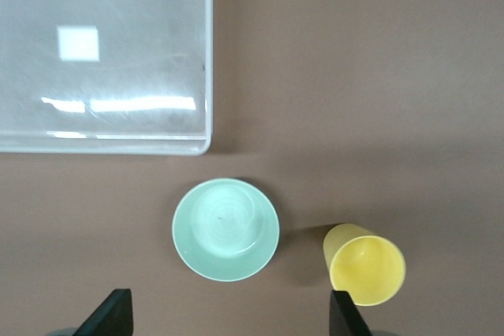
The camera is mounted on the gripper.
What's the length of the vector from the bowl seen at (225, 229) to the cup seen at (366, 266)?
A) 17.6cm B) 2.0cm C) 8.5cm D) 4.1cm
A) 17.6cm
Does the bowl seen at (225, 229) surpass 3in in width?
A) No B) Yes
B) Yes
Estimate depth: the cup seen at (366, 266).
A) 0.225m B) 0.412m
B) 0.412m
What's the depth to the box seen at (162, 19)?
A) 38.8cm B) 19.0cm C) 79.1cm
A) 38.8cm
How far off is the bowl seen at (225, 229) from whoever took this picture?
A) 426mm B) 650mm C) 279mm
A) 426mm
